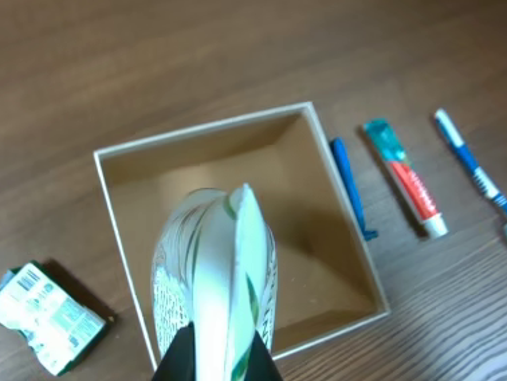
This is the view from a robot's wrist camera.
Taking its longest dimension, the green packet measures about four inches.
